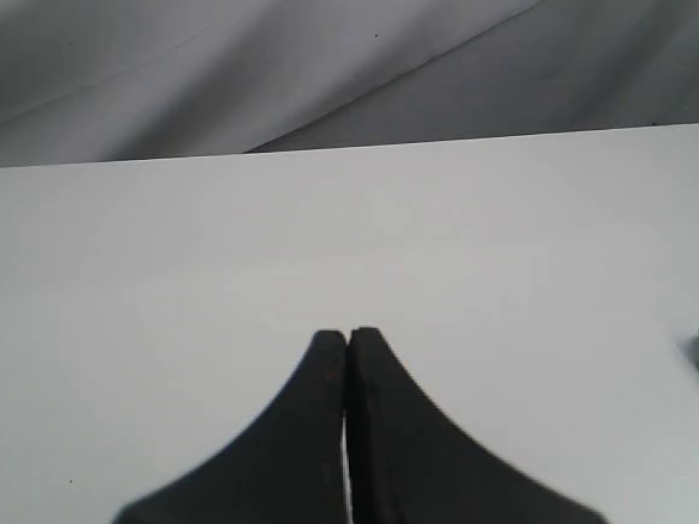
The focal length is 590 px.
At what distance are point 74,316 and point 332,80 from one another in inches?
21.17

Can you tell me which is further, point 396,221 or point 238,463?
point 396,221

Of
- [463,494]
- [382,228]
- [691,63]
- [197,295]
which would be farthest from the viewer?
[691,63]

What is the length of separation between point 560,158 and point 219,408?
1.466ft

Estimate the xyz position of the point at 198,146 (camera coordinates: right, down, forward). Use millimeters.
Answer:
(-219, -169, 848)

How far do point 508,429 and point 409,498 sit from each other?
11.71 inches

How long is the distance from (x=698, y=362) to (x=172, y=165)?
524 mm

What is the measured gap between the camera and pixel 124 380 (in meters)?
0.38

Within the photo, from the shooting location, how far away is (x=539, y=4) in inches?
33.87

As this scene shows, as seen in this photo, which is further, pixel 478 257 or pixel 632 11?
pixel 632 11

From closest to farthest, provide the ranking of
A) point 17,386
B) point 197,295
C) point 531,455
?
point 531,455
point 17,386
point 197,295

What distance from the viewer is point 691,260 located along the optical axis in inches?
18.16

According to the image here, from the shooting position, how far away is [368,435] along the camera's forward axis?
86 mm

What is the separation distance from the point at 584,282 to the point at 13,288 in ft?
1.45

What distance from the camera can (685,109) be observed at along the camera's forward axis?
1.02 meters

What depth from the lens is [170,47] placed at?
2.485 ft

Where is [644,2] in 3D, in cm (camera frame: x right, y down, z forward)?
(45.2, -39.8, 89.9)

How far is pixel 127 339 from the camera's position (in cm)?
41.3

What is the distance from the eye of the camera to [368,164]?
0.63 metres

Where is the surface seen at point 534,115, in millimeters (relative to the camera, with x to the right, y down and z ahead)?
(305, -242, 967)

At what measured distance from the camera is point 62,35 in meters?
0.72

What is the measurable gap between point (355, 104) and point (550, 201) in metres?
0.41

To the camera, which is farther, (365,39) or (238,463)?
(365,39)
